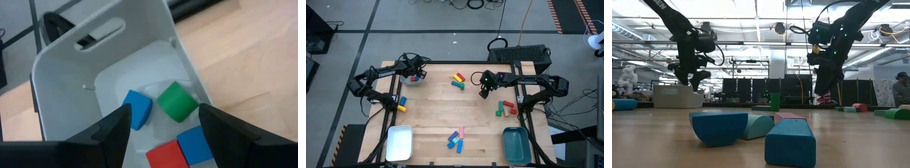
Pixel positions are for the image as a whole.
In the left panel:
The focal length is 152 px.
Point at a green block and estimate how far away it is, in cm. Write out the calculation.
Location: (177, 100)
Edge pixels: (164, 90), (189, 114)
Apparent span = √((189 - 164)² + (114 - 90)²) = 35 px
Real span ≈ 3.6 cm
Distance = focal length × real span / apparent span = 152 × 3.6 / 35 = 15.6 cm
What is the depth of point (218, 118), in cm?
7.8
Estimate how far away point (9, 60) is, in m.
1.66
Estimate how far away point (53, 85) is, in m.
0.16
